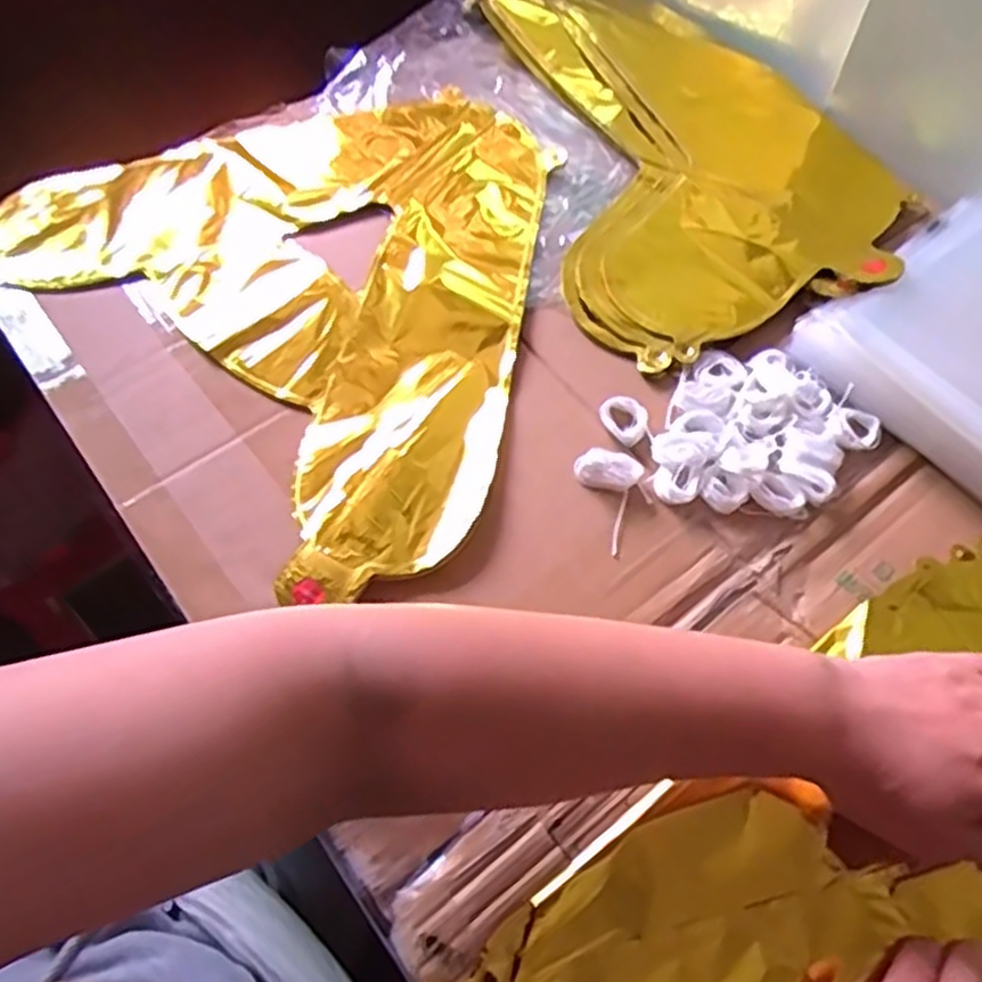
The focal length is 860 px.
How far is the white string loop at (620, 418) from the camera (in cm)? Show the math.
Endpoints: (608, 398), (642, 440)
Real size ≈ 3.1 cm
Apparent size = √((642 - 608)² + (440 - 398)²) = 54 px
Distance = focal length · real size / apparent size = 860 · 3.1 / 54 = 49.4 cm
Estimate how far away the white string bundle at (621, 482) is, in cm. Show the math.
Endpoints: (614, 450), (614, 558)
Real size ≈ 5.8 cm
Apparent size = 558 - 450 = 108 px
Distance = focal length · real size / apparent size = 860 · 5.8 / 108 = 46.2 cm
